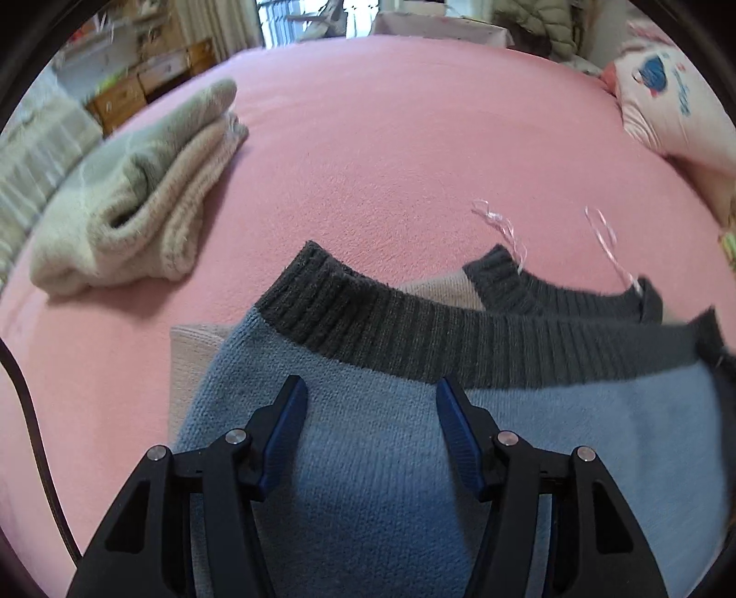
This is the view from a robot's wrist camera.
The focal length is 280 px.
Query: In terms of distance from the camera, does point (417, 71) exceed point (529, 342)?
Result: yes
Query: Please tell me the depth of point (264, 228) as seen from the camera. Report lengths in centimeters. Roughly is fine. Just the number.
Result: 18
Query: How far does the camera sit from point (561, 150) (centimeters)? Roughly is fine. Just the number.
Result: 24
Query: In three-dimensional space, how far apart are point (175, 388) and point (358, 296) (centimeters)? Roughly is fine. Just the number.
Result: 9
